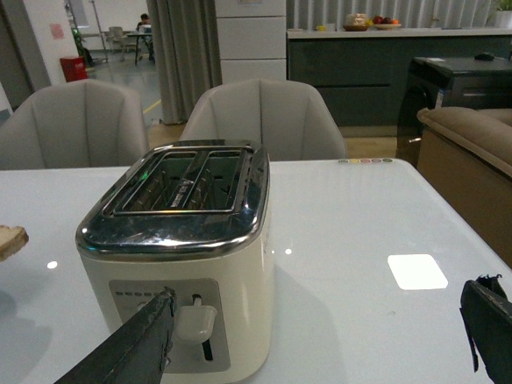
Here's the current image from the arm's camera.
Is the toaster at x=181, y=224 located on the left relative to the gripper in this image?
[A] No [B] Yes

B

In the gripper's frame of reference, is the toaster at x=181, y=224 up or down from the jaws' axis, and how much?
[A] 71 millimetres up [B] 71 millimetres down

B

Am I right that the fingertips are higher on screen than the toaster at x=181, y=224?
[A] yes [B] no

B

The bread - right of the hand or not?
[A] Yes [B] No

B

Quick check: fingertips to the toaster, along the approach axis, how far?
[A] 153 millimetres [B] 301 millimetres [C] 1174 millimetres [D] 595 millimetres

A

